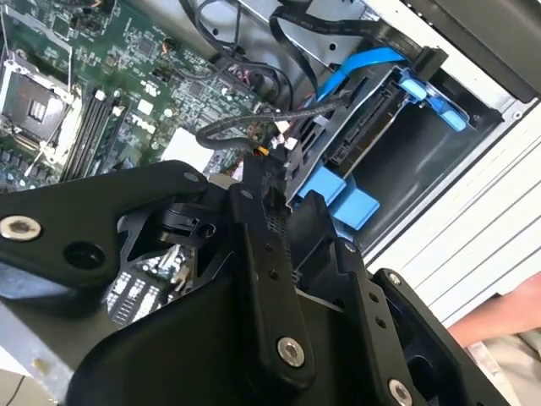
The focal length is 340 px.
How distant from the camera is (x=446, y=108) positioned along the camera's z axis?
0.20 metres

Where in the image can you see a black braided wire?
[270, 115]

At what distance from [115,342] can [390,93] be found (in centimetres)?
19.5

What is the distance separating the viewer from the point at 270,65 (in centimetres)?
31.9

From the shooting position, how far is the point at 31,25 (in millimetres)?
290

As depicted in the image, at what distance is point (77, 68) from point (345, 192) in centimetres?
29.4

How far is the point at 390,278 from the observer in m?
0.11

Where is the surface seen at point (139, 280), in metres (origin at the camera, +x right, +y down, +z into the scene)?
(-0.171, 0.104, 0.442)

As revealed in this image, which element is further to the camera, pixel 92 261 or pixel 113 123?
pixel 113 123

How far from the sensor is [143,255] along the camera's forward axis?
0.10m

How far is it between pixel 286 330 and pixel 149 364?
2.7 centimetres

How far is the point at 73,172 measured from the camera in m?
0.38

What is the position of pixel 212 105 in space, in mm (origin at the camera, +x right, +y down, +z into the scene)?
(-58, -98, 341)

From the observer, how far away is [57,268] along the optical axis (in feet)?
0.20

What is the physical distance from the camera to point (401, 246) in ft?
1.39

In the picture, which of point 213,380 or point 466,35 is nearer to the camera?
point 213,380

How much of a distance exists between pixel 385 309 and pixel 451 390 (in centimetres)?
2.4

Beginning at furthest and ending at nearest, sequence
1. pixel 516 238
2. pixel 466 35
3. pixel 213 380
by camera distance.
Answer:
pixel 516 238 > pixel 466 35 > pixel 213 380
